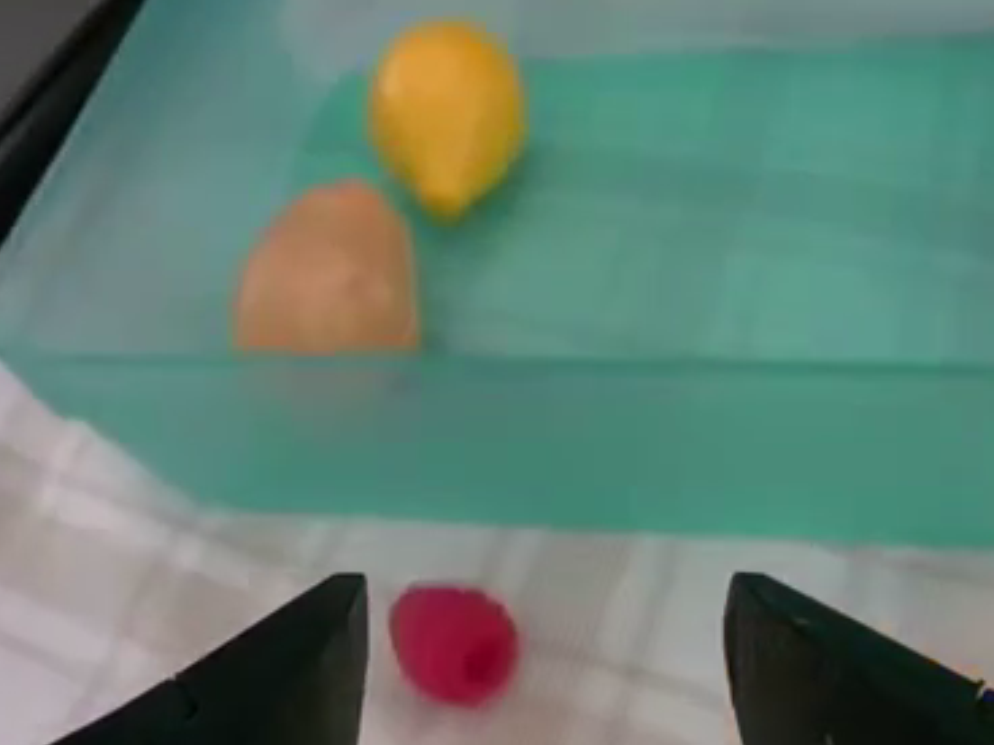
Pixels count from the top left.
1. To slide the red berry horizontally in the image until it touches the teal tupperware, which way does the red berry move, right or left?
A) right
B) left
A
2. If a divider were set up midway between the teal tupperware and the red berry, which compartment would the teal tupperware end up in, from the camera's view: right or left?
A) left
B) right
B
